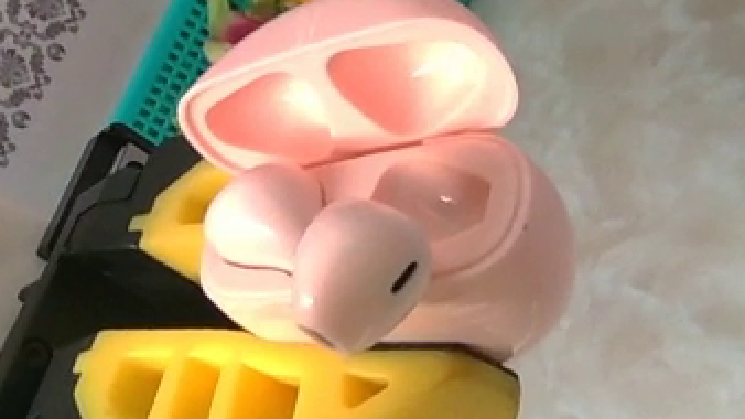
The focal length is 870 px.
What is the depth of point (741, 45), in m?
0.431
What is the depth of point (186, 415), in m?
0.123
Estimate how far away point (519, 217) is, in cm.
9.8
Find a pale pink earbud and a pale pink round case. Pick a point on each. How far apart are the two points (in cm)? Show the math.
Pale pink earbud: pixel (364, 254), depth ≈ 9.0 cm
Pale pink round case: pixel (380, 215), depth ≈ 9.2 cm
Offset in the image plane ≈ 0.4 cm
Depth offset = 9.2 − 9.0 = 0.2 cm
Total distance = √(offset in the image plane² + depth offset²) = √(0.4² + 0.2²) = 0.4 cm
